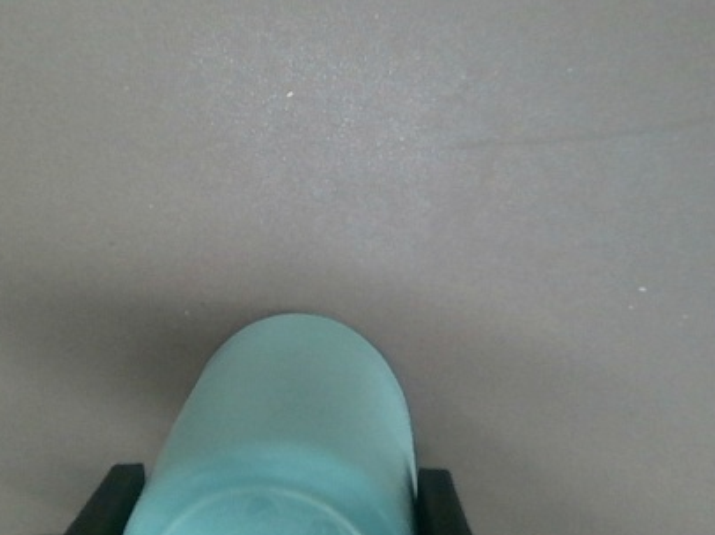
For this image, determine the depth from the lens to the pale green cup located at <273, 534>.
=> It's 4.7 in away.
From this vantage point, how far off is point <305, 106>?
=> That's 7.8 in.
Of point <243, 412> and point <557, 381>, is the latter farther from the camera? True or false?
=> True
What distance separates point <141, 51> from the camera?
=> I'd say 7.8 in.
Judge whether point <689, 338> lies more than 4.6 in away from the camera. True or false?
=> True
